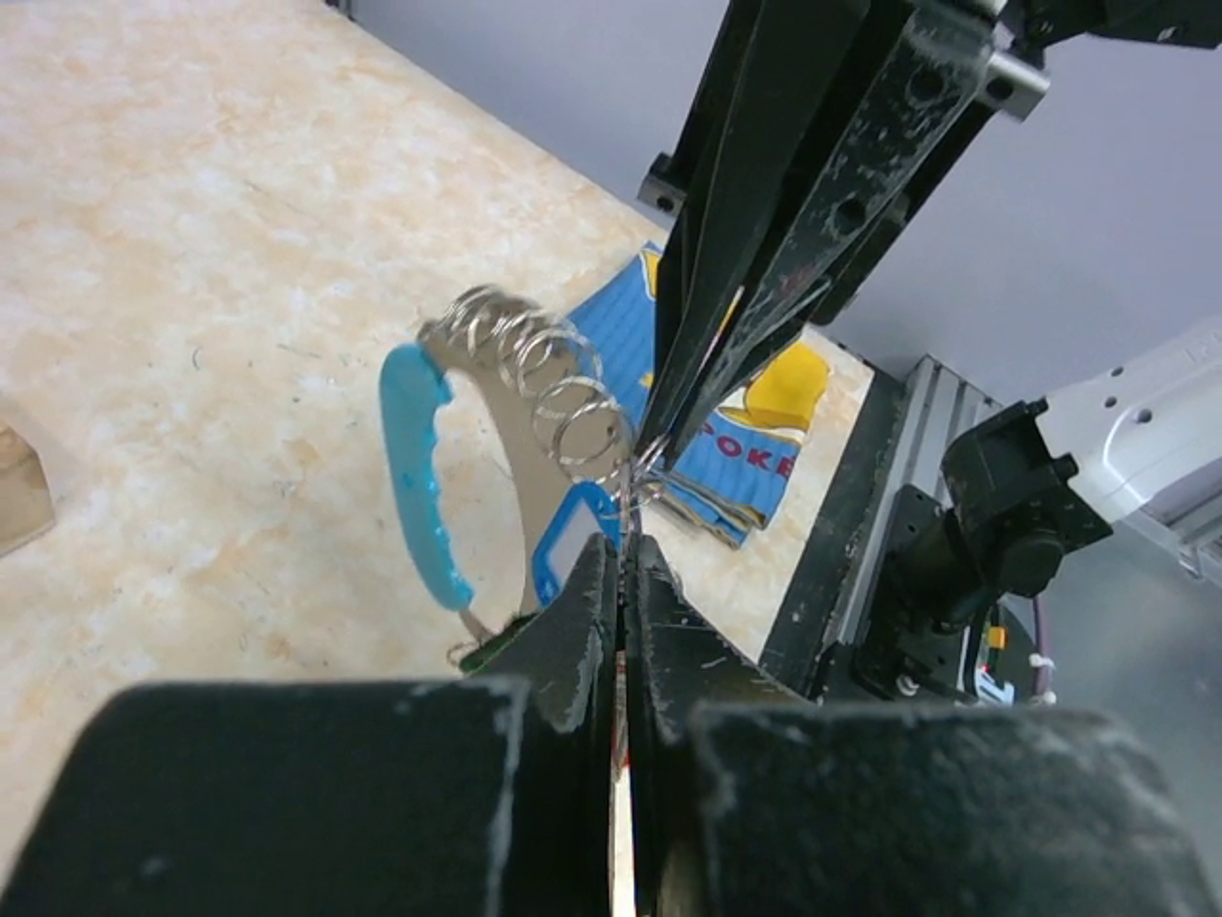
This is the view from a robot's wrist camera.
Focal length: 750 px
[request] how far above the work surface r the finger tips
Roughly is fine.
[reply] 23 cm
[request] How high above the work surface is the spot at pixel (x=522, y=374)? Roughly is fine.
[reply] 22 cm
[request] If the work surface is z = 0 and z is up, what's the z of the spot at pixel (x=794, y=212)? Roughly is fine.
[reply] 27 cm
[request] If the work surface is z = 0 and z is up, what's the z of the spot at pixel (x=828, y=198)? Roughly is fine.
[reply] 28 cm
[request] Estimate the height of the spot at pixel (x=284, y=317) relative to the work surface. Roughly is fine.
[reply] 0 cm
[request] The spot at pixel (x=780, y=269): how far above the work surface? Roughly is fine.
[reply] 26 cm
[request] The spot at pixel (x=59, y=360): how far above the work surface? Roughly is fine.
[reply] 0 cm
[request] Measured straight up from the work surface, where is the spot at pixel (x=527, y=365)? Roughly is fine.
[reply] 22 cm
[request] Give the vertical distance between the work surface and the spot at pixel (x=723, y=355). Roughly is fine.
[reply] 24 cm
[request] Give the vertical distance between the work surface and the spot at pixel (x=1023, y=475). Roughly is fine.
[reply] 14 cm
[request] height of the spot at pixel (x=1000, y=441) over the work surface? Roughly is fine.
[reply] 14 cm
